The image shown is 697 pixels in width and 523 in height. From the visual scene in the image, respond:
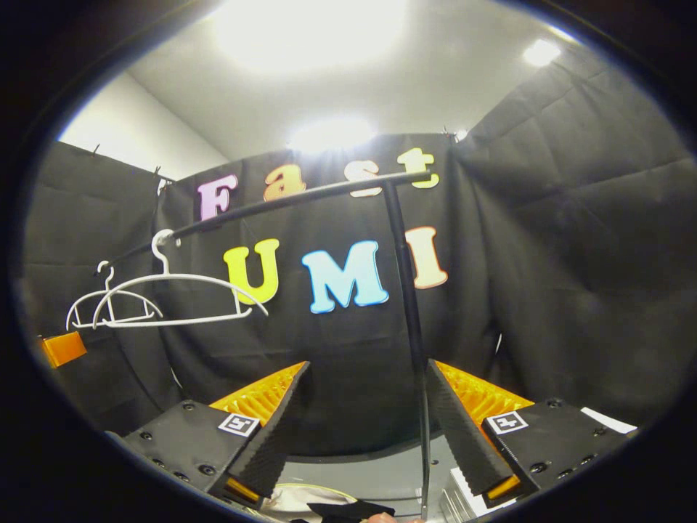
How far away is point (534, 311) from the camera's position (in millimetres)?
617

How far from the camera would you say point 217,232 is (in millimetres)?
1096

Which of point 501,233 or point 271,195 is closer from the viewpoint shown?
point 501,233

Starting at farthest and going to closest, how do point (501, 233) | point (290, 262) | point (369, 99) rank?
point (369, 99) > point (290, 262) > point (501, 233)

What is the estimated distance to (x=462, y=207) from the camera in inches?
40.24

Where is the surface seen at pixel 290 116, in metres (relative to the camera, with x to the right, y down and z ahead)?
(-0.754, -1.981, 2.227)

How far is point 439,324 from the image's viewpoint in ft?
3.16

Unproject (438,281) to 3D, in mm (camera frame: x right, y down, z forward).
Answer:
(409, 102, 991)

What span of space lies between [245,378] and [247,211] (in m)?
1.01

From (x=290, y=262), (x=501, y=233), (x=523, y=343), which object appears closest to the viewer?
(x=523, y=343)

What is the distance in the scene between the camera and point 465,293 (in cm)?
96.4

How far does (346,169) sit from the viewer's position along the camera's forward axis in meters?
1.13

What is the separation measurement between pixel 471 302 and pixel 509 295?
20.5 cm

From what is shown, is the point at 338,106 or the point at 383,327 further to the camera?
the point at 338,106

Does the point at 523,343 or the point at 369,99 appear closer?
the point at 523,343

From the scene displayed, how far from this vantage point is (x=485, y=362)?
94.2cm

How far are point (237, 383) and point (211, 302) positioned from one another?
0.47 metres

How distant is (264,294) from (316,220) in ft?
1.51

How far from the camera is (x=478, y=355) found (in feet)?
3.09

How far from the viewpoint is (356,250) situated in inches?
41.01

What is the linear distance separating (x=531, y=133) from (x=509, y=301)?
0.77m

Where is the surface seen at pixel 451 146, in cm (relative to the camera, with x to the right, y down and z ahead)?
(58.7, -77.5, 110.5)

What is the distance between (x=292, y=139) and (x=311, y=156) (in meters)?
2.09
